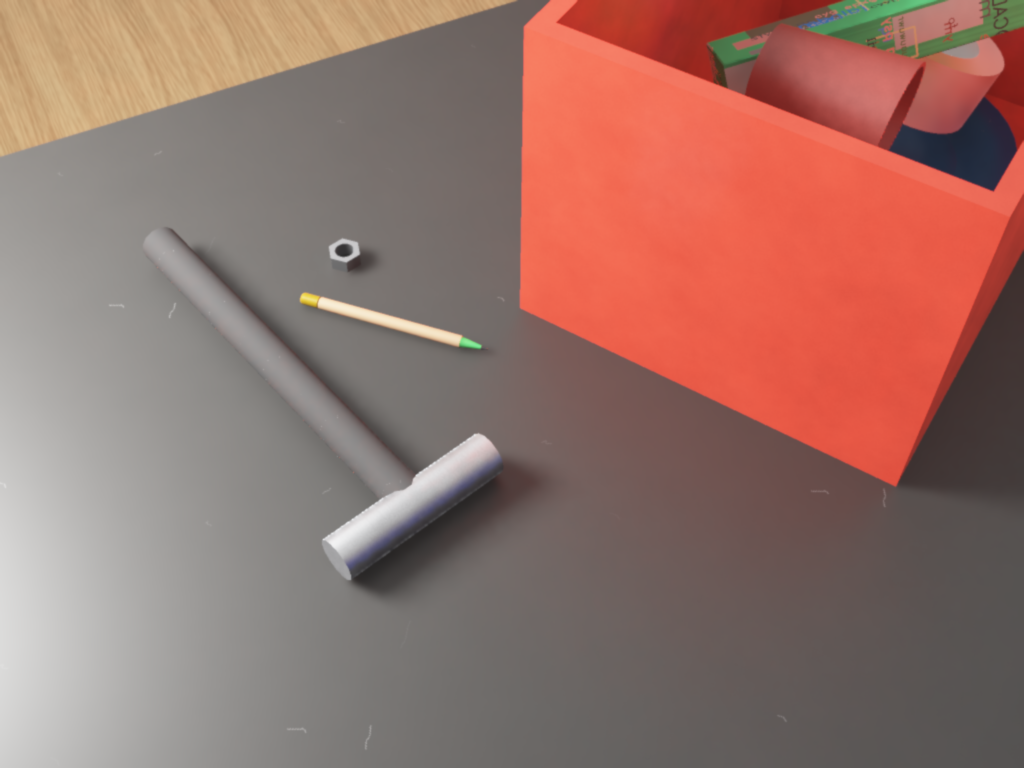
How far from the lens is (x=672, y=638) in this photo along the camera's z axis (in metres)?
0.704

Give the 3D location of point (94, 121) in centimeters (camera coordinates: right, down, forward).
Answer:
(-76.1, -47.9, 237.7)

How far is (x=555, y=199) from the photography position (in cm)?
75.8

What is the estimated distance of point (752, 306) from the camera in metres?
0.728

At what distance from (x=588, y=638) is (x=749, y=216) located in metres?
0.241

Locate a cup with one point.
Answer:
(836, 83)

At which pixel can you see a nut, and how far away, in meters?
[345,249], 0.876 meters

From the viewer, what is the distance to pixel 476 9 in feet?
8.496

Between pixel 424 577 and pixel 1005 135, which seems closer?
pixel 424 577

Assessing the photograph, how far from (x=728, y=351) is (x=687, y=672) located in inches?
7.49

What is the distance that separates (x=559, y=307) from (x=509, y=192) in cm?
12.9

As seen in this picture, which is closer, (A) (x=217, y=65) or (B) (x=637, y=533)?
(B) (x=637, y=533)

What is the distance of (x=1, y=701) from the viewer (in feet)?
2.231

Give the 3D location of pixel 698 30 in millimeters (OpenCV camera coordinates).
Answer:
(126, -239, 882)

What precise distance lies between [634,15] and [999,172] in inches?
12.03

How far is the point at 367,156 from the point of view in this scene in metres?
0.940

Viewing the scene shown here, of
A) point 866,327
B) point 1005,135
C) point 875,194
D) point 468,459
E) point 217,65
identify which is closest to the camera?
point 875,194

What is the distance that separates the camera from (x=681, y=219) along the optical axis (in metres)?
0.711

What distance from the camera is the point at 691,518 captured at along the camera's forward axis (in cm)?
75.1
